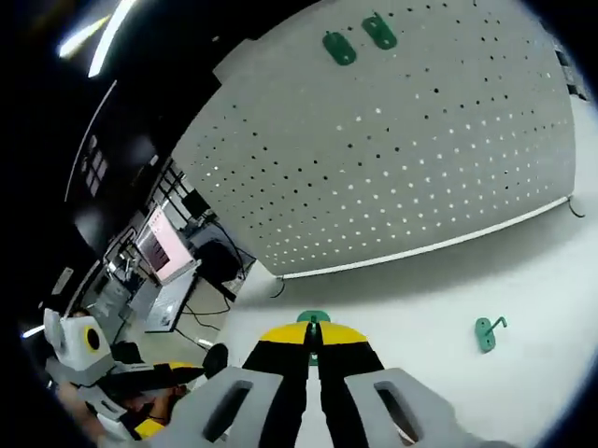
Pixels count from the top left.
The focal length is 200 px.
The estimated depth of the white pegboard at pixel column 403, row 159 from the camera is 21cm.
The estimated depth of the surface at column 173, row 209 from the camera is 464cm.
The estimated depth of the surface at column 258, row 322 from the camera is 38cm.
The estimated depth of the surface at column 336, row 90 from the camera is 18cm.
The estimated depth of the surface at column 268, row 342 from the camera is 8cm.
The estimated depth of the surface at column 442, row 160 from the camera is 19cm.
